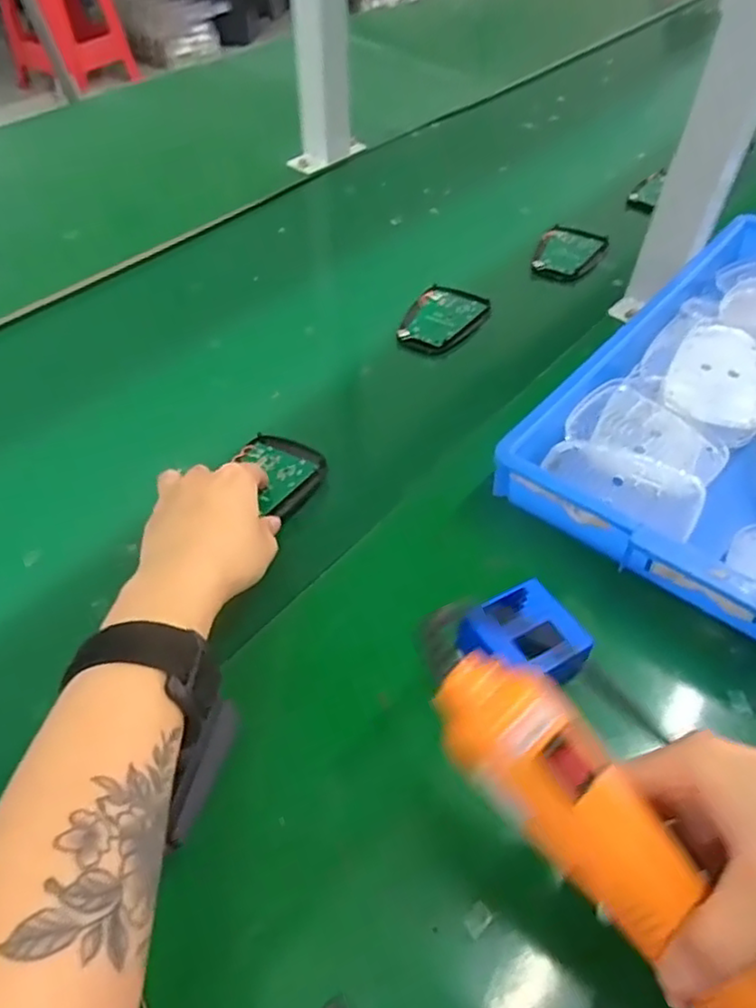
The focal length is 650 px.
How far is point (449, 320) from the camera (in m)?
0.583
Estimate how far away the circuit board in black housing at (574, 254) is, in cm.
66.5
